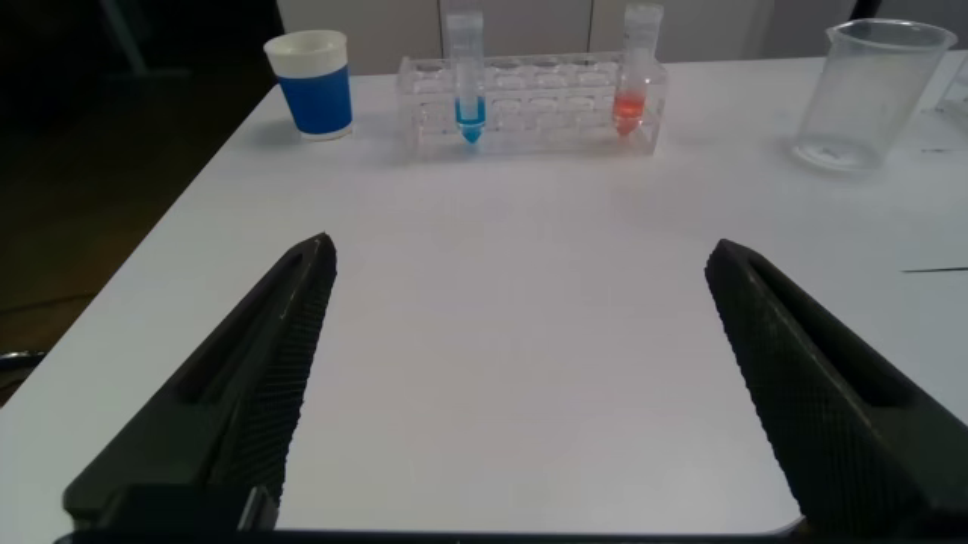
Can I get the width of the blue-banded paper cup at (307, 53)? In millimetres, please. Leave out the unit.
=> 63
